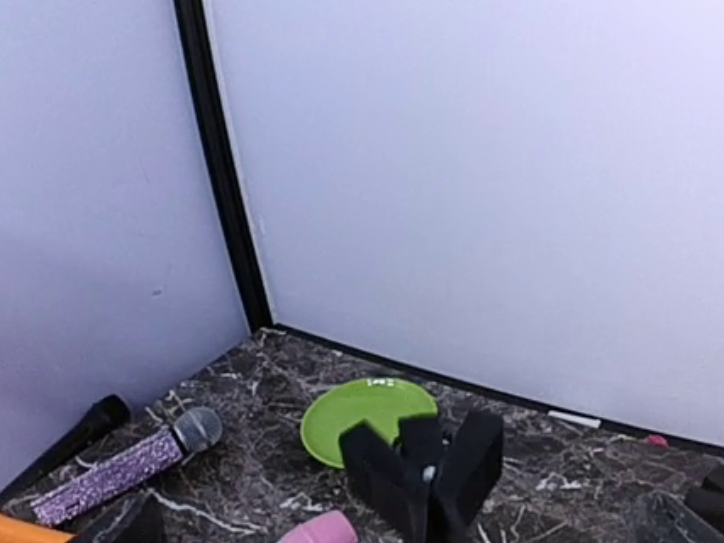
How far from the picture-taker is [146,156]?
0.734m

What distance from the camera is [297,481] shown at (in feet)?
1.897

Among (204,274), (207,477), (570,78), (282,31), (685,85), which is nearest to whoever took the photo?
(685,85)

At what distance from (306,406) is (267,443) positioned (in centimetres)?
7.5

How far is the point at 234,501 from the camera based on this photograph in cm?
56.1

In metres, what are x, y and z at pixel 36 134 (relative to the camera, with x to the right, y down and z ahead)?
(-0.389, -0.156, 0.605)

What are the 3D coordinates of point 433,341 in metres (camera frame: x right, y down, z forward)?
(0.088, 0.088, 0.719)

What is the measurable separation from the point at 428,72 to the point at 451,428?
1.238 feet

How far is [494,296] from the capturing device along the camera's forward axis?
0.632 metres

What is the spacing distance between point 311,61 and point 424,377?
1.357ft

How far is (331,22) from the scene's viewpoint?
61.2 cm

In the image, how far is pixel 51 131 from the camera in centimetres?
62.0

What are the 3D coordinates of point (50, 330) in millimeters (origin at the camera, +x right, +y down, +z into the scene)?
(-392, 77, 659)

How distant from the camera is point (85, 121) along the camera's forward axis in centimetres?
65.3

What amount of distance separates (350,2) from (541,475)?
1.739ft

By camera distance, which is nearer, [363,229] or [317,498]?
[317,498]

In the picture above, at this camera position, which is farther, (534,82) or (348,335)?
(348,335)

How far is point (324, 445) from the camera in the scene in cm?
60.8

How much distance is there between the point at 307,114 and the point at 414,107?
6.22 inches

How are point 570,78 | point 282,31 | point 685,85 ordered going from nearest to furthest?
point 685,85 < point 570,78 < point 282,31

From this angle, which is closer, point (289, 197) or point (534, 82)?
point (534, 82)

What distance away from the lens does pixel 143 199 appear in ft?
2.433

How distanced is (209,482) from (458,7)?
1.805 ft
